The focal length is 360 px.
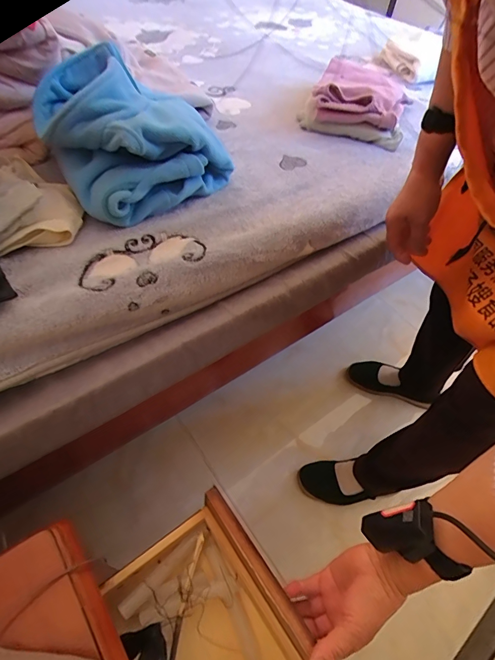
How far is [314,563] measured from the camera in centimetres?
80.2

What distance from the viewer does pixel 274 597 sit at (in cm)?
38.8

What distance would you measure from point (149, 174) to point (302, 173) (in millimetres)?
291

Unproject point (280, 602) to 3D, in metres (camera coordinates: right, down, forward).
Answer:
(0.035, 0.291, 0.386)

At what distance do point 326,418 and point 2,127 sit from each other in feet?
3.002

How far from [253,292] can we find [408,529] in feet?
1.160

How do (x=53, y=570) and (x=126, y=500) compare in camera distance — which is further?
(x=126, y=500)

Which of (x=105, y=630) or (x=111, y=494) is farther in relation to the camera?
(x=111, y=494)

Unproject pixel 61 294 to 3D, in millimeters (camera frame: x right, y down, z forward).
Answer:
(-213, -40, 415)

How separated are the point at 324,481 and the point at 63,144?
82.2 centimetres

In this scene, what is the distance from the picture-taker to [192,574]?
0.442 metres

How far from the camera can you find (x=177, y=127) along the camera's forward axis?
0.487m

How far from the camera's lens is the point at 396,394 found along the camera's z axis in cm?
98.1

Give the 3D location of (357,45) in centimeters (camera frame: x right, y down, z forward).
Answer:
(36.7, -94.9, 120.7)

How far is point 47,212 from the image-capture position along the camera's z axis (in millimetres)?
453

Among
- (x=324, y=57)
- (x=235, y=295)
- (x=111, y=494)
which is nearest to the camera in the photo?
(x=235, y=295)

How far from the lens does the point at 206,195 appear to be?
58.1cm

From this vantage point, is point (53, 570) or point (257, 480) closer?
point (53, 570)

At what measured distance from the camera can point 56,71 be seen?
20.77 inches

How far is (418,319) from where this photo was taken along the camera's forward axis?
118.8 centimetres

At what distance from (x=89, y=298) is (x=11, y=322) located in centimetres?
8.1

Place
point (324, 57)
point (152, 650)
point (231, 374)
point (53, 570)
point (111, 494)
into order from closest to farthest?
point (53, 570) < point (152, 650) < point (231, 374) < point (111, 494) < point (324, 57)

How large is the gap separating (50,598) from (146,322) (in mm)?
289
